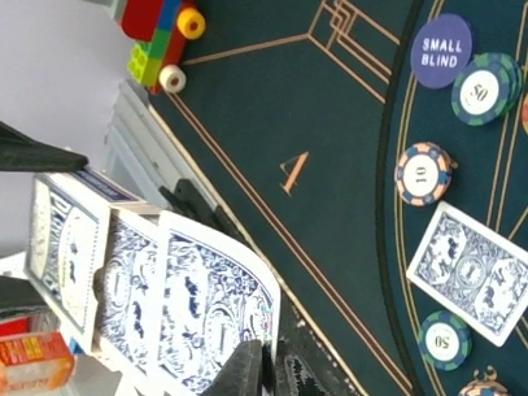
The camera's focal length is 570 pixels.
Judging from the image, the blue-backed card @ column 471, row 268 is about 9cm long.
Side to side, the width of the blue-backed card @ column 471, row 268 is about 6cm.
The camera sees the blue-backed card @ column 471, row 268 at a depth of 38cm.
